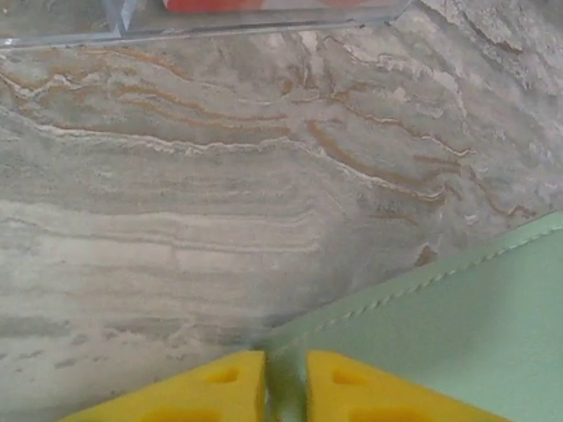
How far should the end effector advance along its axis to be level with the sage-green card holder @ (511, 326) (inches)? 0.5
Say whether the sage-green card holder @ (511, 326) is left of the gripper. no
